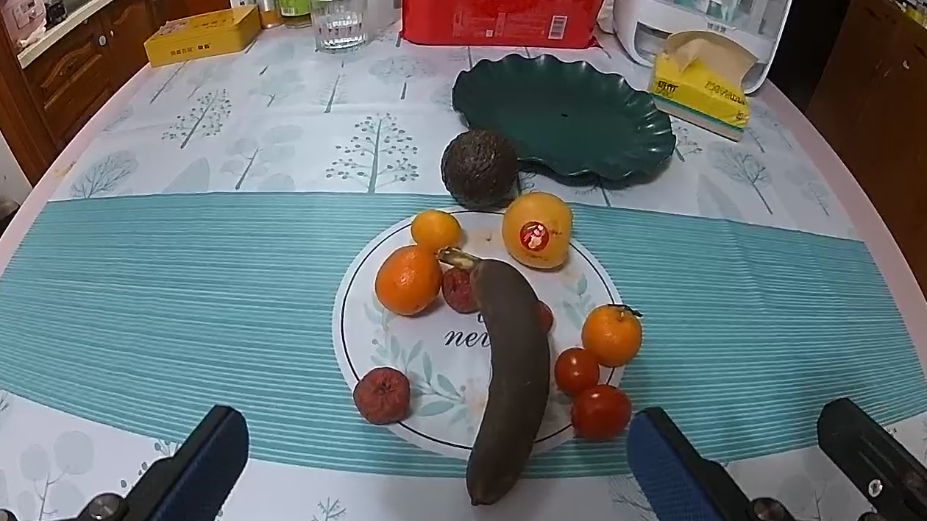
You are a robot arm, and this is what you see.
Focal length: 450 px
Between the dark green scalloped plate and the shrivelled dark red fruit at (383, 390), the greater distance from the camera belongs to the dark green scalloped plate.
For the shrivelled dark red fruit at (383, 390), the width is 3.2 cm.
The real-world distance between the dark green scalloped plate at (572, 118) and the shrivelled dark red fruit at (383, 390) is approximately 36.3 cm.
